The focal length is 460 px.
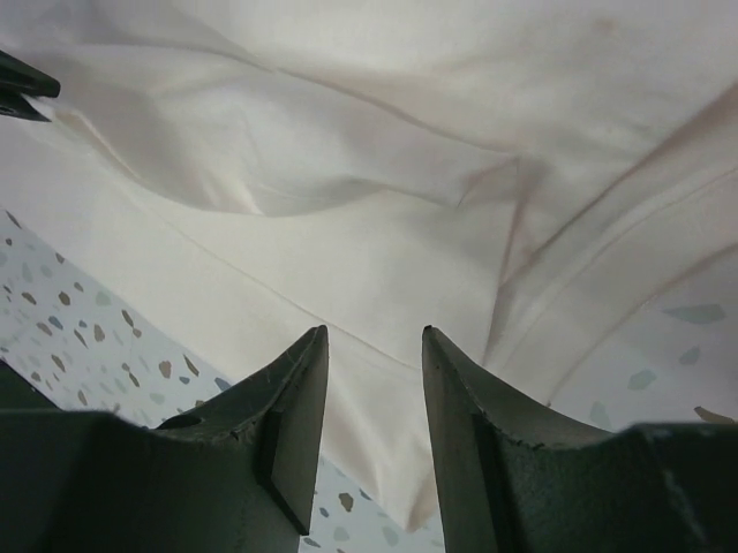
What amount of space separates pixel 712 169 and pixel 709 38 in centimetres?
3.7

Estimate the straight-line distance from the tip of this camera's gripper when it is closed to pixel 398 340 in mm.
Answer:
70

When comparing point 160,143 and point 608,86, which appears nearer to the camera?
point 608,86

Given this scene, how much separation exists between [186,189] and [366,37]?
13.0 cm

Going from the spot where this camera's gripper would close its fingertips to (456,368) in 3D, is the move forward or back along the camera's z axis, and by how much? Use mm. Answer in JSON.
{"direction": "back", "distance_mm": 41}

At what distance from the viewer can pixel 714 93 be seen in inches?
5.11

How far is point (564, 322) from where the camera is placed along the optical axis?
7.13 inches

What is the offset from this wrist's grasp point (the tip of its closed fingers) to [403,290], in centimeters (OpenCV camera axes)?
(1.3, -1.5, 5.7)

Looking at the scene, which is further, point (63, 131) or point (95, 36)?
point (63, 131)

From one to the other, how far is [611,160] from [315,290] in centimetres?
14.2

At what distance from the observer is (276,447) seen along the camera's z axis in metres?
0.076

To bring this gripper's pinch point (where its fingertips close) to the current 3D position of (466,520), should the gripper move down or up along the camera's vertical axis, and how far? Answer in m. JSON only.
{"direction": "down", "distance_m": 0.024}

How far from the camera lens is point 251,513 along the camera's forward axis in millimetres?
66

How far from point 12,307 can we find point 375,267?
39.3 cm

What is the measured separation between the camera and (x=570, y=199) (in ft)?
0.522

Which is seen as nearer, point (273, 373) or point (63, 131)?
point (273, 373)

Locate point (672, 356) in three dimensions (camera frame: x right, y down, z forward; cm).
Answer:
(11.1, 2.7, 16.9)

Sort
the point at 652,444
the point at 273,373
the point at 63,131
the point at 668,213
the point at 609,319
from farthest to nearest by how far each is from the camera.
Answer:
the point at 63,131 → the point at 609,319 → the point at 668,213 → the point at 273,373 → the point at 652,444

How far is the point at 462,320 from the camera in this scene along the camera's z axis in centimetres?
19.9

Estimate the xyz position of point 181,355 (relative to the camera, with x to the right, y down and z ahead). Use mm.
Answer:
(-139, 51, 320)

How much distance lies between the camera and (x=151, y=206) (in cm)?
26.2

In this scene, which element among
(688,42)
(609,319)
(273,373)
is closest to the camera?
(273,373)

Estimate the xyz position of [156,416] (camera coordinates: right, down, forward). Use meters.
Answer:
(-0.187, 0.112, 0.379)

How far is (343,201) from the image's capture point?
0.203 m

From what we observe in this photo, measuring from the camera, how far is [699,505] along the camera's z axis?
3.0 centimetres

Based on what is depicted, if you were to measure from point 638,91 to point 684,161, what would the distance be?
1.04 inches

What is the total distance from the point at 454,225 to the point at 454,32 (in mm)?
69
